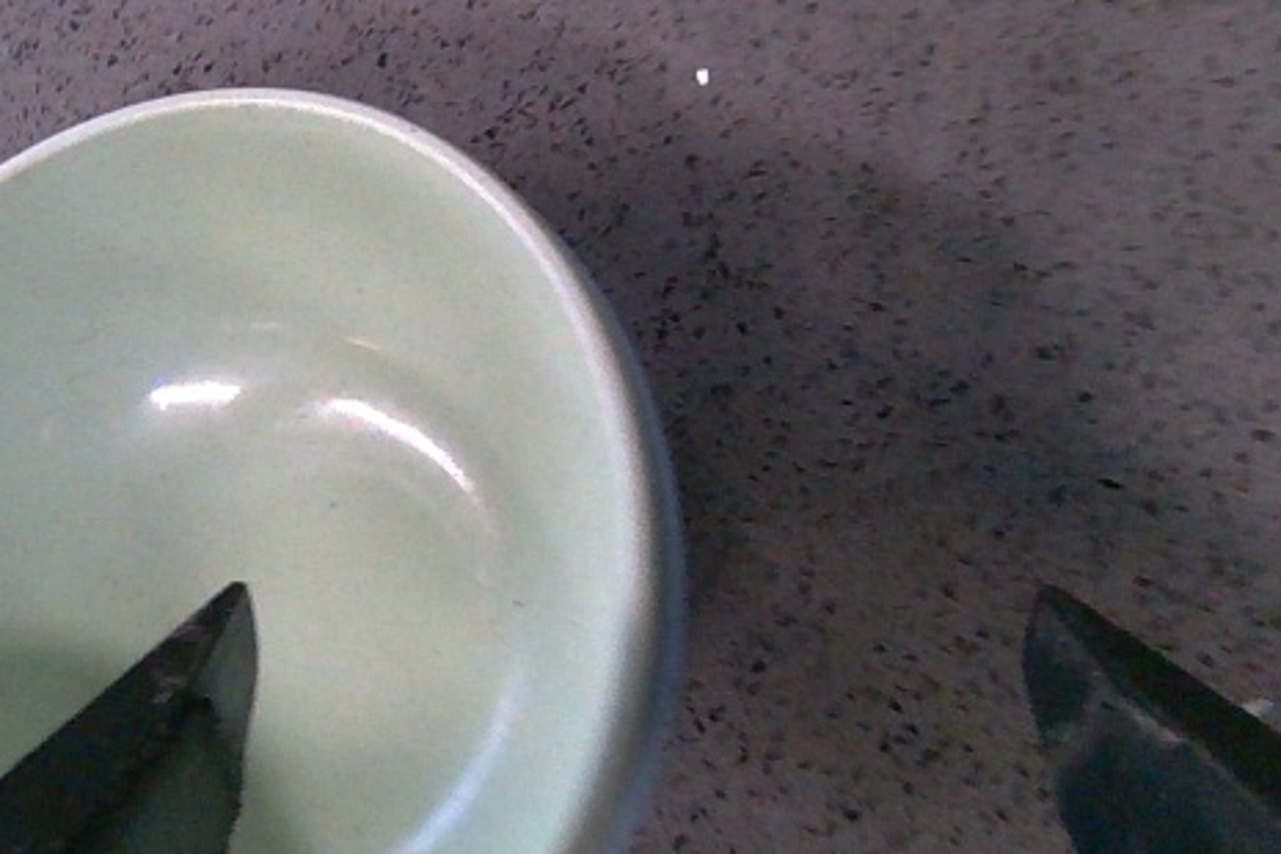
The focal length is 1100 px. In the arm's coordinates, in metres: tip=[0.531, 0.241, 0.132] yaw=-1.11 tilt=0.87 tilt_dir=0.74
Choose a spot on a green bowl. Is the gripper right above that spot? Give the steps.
Green bowl: pixel (243, 334)
Where the gripper would land: (653, 627)
Error right in the picture ≈ -0.079 m
Error up in the picture ≈ 0.053 m
Picture right, in the arm's axes = (cos(yaw), sin(yaw)) = (cos(-1.11), sin(-1.11)) = (0.445, -0.896)
Picture up, in the arm's axes = (-sin(yaw), cos(yaw)) = (0.896, 0.445)
Move = error right × picture right + error up × picture up = -0.079 × (0.445, -0.896) + 0.053 × (0.896, 0.445) = (0.012, 0.094) m
Goal = tip + move = (0.531, 0.241) + (0.012, 0.094) = (0.543, 0.335) m
Length of the move = √(0.012² + 0.094²) = 0.095 m
Lined up (within 0.02 m)? 0.095 ≥ 0.02, so no
